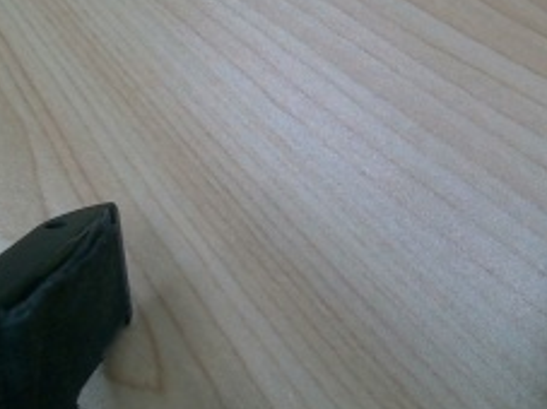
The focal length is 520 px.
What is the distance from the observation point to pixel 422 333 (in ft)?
0.310

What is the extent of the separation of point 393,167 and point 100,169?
0.205ft

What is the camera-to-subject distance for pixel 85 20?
0.438 feet

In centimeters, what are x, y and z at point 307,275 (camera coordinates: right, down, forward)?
(0.7, 1.4, 10.1)

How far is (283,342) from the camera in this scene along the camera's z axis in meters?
0.096

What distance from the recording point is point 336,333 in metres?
0.096

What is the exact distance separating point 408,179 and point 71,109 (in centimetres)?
7.7

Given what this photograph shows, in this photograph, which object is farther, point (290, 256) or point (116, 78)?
point (116, 78)

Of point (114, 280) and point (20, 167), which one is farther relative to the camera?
point (20, 167)

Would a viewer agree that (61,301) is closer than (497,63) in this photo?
Yes

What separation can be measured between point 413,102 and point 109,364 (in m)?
0.082

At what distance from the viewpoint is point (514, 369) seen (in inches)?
3.56

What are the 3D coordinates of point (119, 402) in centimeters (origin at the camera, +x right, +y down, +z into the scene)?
(-2.6, 3.4, 9.5)

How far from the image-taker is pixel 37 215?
0.366ft

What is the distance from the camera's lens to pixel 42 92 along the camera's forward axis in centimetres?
12.5

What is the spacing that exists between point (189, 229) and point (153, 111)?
0.101 feet

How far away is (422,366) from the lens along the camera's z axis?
9.2cm

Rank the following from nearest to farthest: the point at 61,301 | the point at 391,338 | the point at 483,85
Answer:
the point at 61,301, the point at 391,338, the point at 483,85

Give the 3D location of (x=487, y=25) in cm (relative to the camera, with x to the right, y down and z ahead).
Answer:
(5.3, -4.5, 12.3)

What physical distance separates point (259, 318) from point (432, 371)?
0.033 meters

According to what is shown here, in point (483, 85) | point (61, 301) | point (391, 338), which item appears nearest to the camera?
point (61, 301)

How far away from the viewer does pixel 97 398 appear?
95mm

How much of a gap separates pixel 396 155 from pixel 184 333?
56 mm
